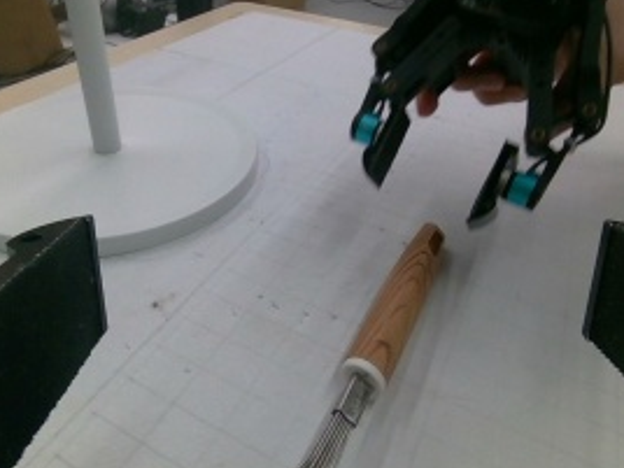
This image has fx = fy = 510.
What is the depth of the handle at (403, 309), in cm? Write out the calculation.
Physical span ≈ 2.0 cm
Edges: (378, 297), (417, 317)
Span in pixels = √((417 - 378)² + (317 - 297)²) = 44 px
Depth = focal length × physical span / span in pixels = 510 × 2.0 / 44 = 23.2 cm
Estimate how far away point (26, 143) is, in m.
0.351
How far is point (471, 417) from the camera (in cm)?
20.9
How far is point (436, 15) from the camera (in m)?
0.253
